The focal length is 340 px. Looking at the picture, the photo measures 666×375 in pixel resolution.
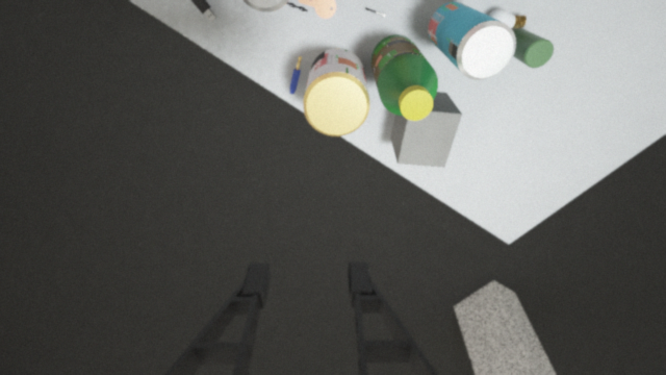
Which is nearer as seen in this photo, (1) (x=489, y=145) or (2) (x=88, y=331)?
(1) (x=489, y=145)

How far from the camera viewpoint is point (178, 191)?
53.26 inches

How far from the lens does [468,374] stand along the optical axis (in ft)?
7.14

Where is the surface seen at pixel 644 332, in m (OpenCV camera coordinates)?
(1.733, 0.807, 1.875)

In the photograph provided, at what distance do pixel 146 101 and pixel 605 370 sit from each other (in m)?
2.92

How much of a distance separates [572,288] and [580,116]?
1556 mm

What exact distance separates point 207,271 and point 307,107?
4.834ft

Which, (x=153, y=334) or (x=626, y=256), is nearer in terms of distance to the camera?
(x=626, y=256)

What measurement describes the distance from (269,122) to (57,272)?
54.44 inches

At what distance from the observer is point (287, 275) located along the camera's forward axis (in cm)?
164.1

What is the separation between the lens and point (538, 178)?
1.805 ft

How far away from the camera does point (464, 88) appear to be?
465mm

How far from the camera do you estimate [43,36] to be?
102.1 centimetres

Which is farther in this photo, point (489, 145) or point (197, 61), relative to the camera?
point (197, 61)

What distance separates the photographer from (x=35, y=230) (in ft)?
4.89

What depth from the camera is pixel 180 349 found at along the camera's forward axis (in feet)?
6.73

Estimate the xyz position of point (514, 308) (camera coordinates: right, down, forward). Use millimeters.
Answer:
(836, 558, 1552)
